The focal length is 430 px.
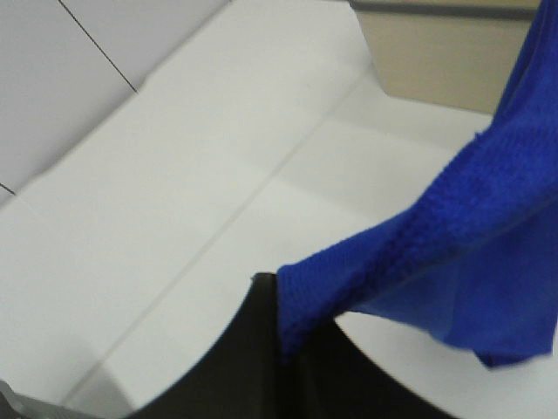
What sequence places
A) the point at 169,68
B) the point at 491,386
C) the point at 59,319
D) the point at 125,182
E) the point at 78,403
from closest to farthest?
the point at 491,386 < the point at 78,403 < the point at 59,319 < the point at 125,182 < the point at 169,68

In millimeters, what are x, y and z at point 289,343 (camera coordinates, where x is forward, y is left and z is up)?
(89, -3, -31)

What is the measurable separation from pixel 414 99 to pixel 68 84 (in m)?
0.82

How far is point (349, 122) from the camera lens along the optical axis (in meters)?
0.79

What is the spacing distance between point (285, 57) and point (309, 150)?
317 millimetres

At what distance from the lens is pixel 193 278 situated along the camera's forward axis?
718 millimetres

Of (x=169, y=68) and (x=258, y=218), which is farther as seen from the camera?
(x=169, y=68)

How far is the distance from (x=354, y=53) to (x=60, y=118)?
28.71 inches

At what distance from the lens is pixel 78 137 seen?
3.693 feet

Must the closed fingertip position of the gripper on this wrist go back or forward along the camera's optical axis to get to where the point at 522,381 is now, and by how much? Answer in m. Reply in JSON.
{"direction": "forward", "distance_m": 0.345}

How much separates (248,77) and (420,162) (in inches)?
19.47

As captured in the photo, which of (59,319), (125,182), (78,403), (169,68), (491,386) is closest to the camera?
(491,386)

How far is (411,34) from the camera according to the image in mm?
622

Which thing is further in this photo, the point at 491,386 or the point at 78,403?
the point at 78,403

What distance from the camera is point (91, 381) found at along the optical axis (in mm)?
675

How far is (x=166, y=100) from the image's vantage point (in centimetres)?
108.4

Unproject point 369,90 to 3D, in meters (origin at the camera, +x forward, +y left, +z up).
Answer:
(0.822, -0.175, 0.191)

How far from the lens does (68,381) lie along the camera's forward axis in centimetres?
69.2

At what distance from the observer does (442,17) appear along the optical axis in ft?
1.84

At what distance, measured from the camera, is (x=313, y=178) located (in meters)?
0.75

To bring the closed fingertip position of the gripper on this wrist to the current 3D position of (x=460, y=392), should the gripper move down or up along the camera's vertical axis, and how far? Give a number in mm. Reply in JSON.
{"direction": "down", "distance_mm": 192}

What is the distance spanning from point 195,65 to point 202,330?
733mm

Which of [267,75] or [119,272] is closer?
[119,272]

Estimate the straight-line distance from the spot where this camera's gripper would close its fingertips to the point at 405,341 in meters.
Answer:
0.47

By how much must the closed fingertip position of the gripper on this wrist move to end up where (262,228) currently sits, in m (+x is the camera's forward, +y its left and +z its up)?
(0.603, 0.024, -0.032)

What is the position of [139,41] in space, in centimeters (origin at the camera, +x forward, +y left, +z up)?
(115.0, 36.7, 39.5)

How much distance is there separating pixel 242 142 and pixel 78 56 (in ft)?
1.66
